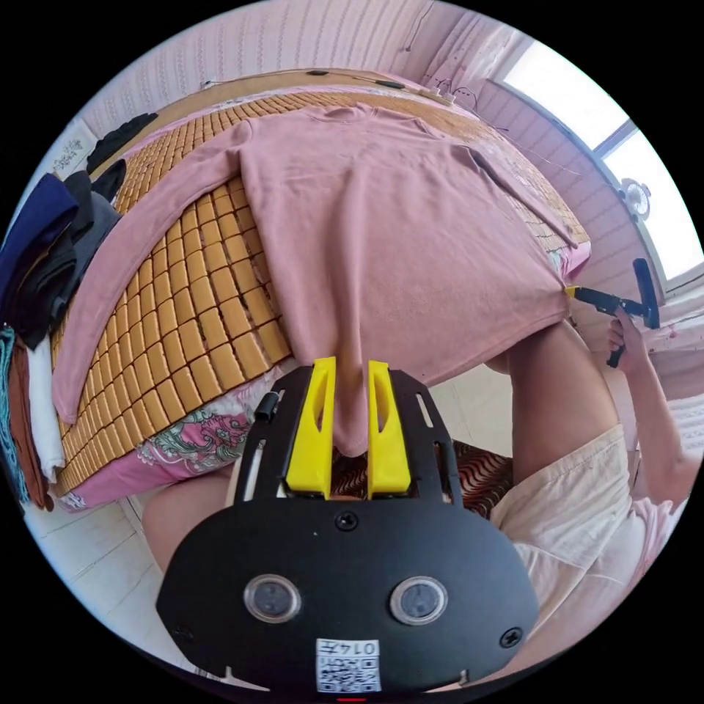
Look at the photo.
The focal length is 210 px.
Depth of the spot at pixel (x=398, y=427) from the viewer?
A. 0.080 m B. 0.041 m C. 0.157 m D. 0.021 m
A
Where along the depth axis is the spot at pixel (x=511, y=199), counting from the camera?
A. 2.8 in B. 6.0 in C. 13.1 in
C
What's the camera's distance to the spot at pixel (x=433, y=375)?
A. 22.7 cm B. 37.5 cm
A
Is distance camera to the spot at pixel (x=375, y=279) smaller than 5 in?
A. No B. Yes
A
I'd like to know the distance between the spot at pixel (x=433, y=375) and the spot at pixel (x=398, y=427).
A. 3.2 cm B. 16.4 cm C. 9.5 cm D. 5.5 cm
B
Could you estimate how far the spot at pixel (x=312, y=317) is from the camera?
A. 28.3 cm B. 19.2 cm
B
